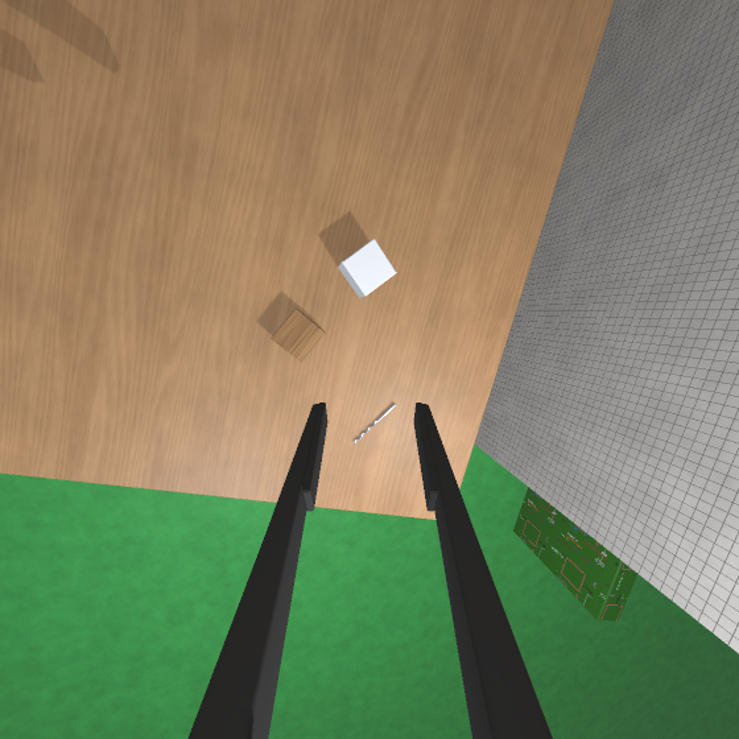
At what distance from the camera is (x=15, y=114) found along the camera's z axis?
9.70 inches

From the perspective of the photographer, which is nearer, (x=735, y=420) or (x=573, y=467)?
(x=735, y=420)

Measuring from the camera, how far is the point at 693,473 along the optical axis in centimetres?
38.4

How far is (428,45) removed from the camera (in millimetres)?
296

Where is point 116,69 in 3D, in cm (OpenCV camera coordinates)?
(-21.1, -25.1, 25.4)

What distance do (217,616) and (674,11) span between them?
84.96 inches

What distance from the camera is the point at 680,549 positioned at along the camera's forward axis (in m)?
0.38

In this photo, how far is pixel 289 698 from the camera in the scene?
1404mm

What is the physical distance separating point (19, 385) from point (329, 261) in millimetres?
312

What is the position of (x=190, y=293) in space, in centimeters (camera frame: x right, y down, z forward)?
(-17.4, -7.4, 29.5)

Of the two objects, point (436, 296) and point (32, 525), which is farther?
point (32, 525)

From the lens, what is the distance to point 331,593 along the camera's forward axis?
1.34 meters

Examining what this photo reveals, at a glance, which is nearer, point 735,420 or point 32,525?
point 735,420

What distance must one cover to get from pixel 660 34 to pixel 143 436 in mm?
1055

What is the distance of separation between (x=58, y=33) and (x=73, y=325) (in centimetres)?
23.2

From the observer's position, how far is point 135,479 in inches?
12.46

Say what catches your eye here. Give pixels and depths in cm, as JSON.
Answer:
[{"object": "cube", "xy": [367, 268], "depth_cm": 28.6}, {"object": "block", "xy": [298, 335], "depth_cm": 29.9}]

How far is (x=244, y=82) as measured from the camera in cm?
27.3
